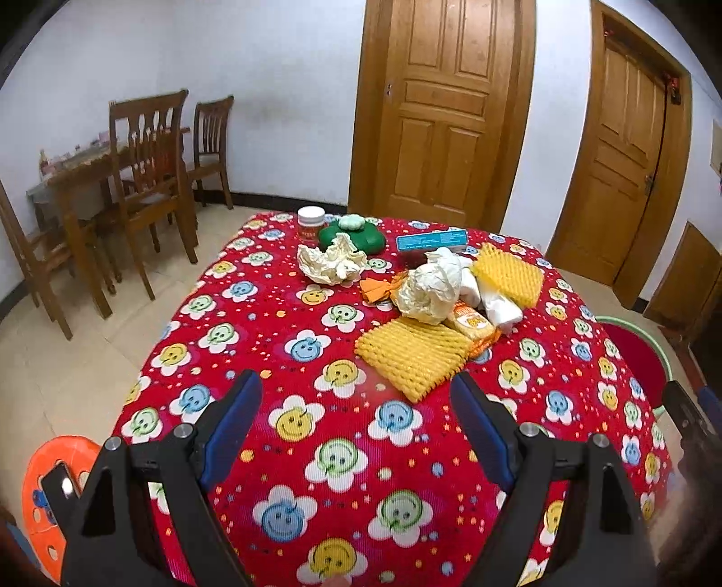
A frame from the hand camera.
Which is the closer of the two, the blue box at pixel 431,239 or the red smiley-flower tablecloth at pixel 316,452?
red smiley-flower tablecloth

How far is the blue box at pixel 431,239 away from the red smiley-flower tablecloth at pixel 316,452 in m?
0.265

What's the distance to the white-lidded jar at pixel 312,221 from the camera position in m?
0.386

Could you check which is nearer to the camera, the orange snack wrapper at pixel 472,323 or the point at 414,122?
orange snack wrapper at pixel 472,323

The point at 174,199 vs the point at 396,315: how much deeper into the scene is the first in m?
0.778

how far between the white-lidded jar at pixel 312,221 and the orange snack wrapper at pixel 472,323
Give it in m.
0.260

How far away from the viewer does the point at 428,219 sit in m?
1.818

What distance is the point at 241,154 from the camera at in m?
1.721

